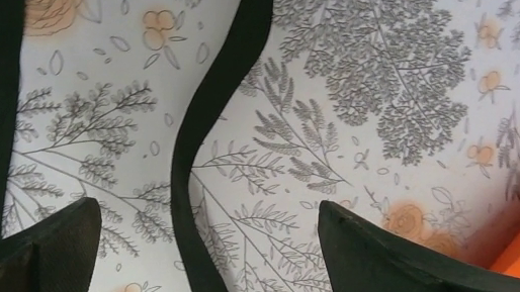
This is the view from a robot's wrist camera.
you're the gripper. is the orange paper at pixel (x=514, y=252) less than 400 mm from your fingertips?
yes

